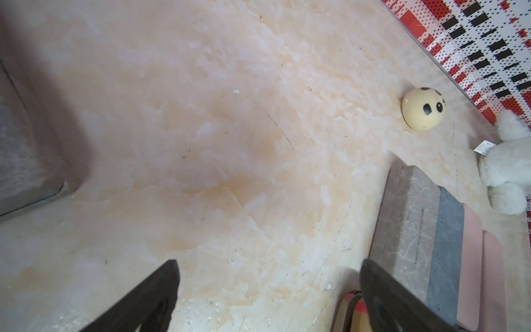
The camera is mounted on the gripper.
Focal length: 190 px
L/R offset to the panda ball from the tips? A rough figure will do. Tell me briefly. Just about 242 mm to the right.
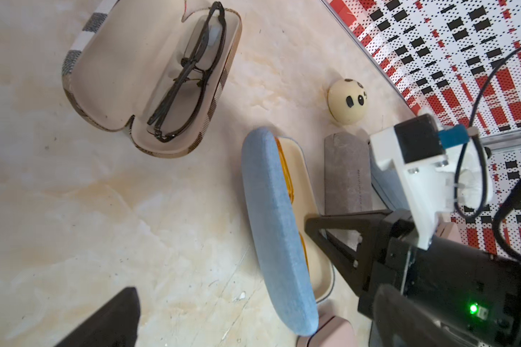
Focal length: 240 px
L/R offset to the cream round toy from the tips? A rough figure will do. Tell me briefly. Just about 137 mm to the right.
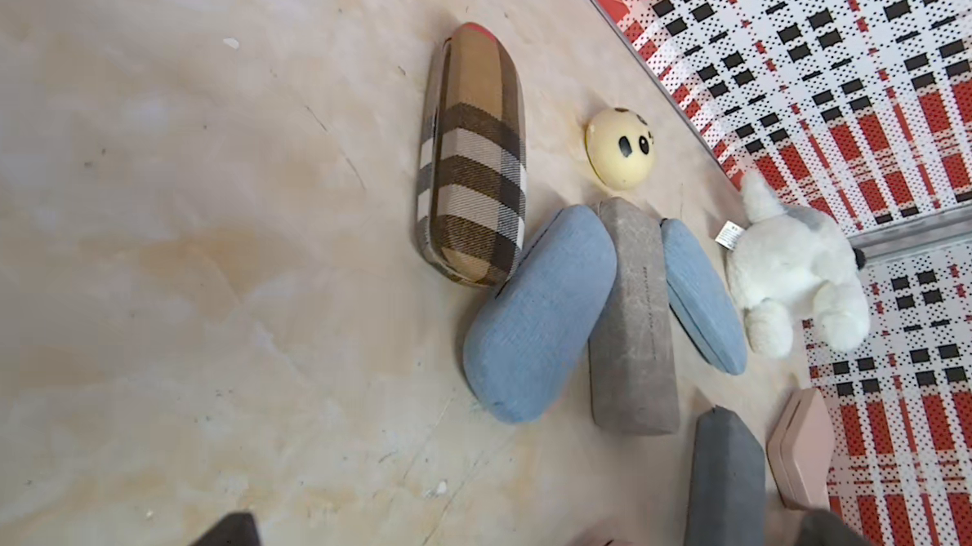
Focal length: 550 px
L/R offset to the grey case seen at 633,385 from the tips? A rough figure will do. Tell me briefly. Just about 73 mm to the right.
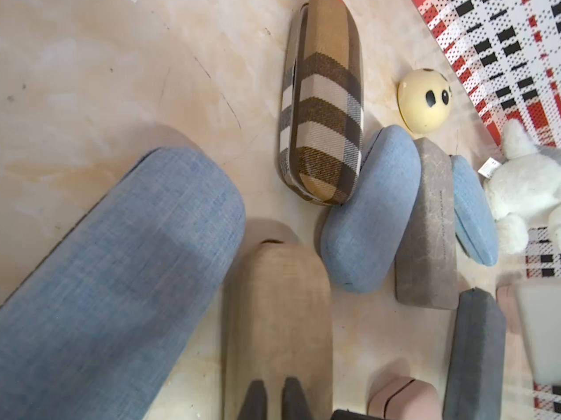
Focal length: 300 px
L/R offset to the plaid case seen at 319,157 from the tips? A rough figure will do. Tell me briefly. Just about 30 mm to the right.
